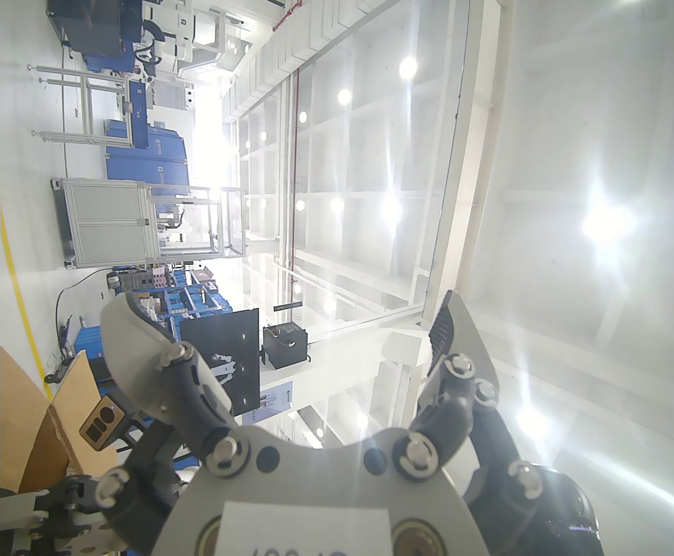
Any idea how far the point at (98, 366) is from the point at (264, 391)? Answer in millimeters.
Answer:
1701
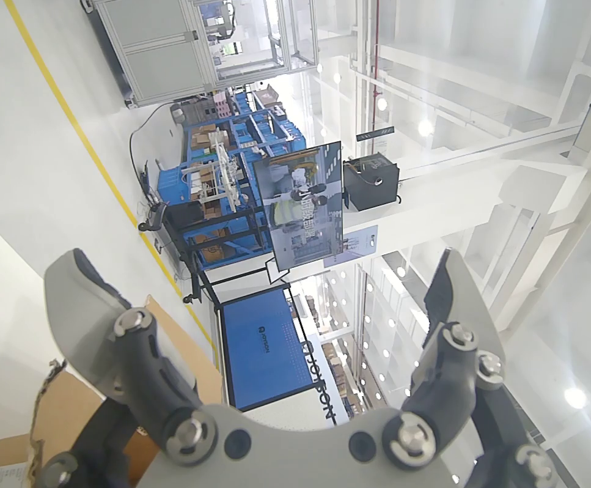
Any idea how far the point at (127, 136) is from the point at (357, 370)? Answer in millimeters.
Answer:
7422
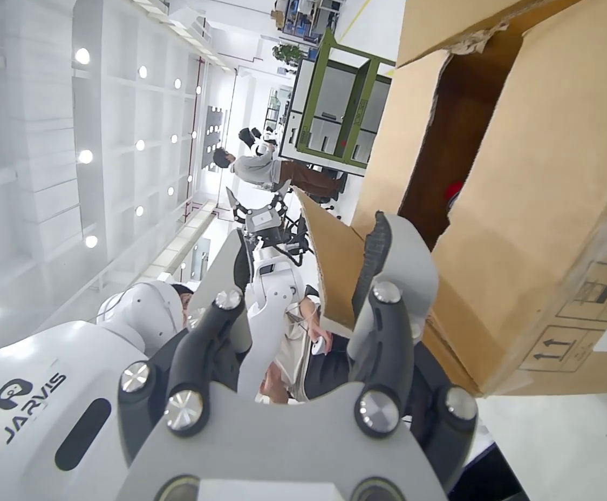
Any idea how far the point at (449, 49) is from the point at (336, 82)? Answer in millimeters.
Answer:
1880
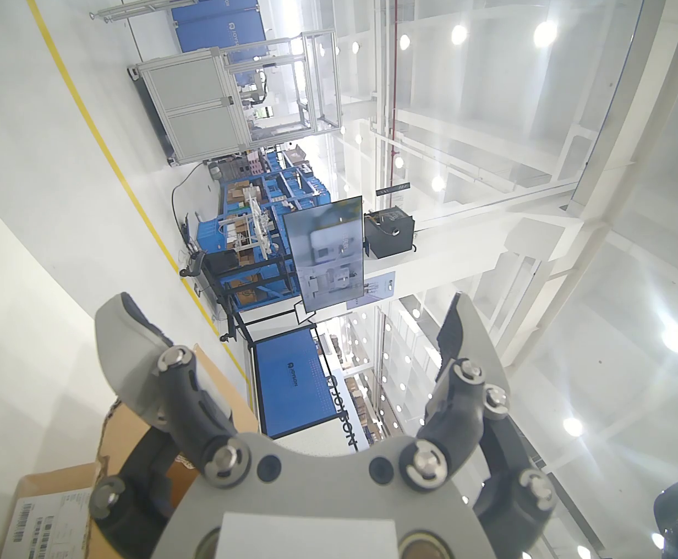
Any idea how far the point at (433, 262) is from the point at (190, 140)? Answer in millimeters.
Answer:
3133
